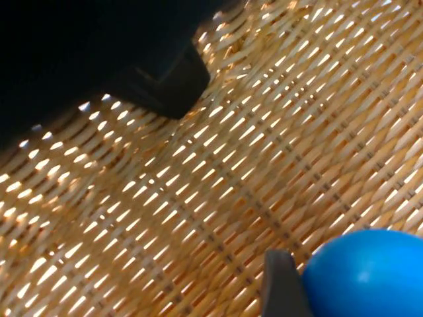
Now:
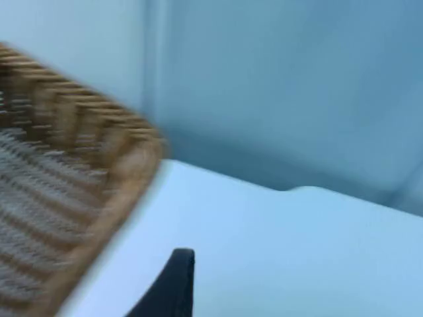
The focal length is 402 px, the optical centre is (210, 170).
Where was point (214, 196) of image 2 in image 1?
out of view
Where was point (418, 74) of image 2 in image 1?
out of view
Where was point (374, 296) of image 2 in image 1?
out of view
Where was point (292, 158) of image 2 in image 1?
out of view
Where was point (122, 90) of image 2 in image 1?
out of view
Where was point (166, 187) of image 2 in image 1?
out of view
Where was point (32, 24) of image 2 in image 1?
out of view
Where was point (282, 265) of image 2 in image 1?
out of view
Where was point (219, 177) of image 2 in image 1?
out of view
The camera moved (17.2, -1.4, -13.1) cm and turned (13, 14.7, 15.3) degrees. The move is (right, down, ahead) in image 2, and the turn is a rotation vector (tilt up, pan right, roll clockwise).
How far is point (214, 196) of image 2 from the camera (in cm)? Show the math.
In image 1: out of view, so can't triangulate
Depth by eye ≈ 56.1 cm
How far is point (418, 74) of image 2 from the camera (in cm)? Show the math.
In image 1: out of view, so can't triangulate
Depth by eye ≈ 46.4 cm
